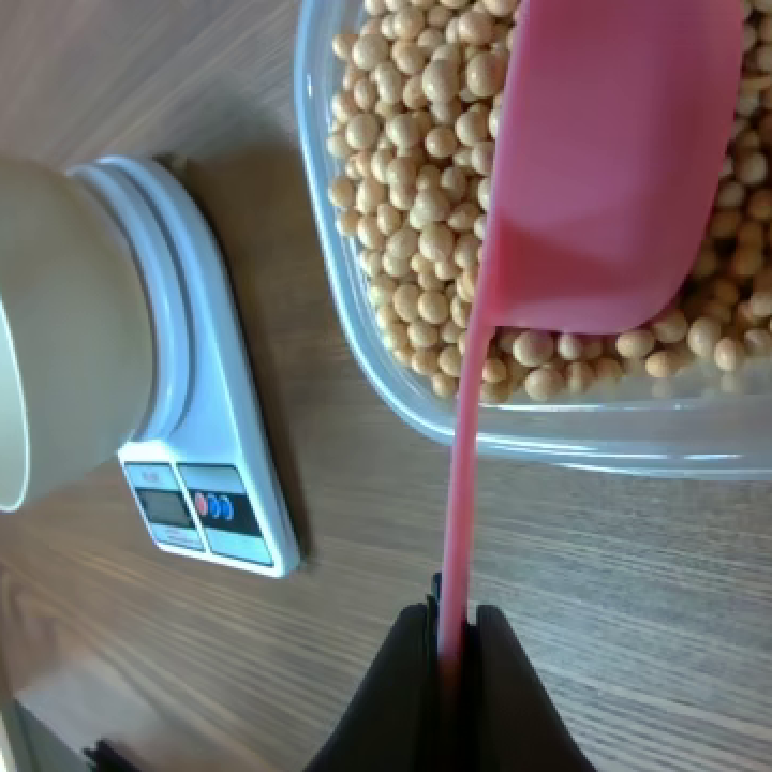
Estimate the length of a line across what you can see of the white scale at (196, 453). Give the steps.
True size ≈ 21.3 cm
Opposite edges: (118, 157), (224, 566)
Size in pixels = √((224 - 118)² + (566 - 157)²) = 423 px
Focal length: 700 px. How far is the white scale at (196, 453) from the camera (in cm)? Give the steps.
Distance = focal length · true size / size in pixels = 700 · 21.3 / 423 = 35.2 cm
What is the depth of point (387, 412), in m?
0.276
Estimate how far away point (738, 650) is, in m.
0.194
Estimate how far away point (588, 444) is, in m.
0.126
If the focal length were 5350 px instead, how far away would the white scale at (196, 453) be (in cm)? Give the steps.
Distance = focal length · true size / size in pixels = 5350 · 21.3 / 423 = 269.4 cm
